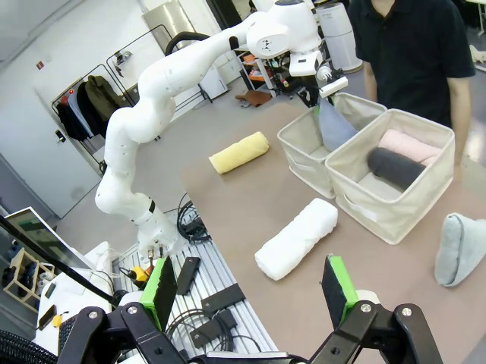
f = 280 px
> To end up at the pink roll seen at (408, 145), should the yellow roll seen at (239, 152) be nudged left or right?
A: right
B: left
A
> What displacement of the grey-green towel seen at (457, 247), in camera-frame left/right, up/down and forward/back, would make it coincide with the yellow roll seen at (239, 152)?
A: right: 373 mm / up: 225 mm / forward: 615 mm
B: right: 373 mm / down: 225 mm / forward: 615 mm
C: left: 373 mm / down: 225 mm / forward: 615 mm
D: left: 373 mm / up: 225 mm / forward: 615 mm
D
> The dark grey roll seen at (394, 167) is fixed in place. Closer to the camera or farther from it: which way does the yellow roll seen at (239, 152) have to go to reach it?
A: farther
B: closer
B
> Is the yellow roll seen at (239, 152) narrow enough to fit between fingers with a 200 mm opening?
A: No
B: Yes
B
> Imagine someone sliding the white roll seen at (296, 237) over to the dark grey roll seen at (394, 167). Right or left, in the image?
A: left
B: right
B
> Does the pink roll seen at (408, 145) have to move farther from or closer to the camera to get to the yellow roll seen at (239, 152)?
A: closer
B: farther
B
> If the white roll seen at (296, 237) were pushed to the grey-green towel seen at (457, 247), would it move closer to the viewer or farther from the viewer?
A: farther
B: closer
B
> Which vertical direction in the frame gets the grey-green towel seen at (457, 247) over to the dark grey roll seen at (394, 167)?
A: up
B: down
A
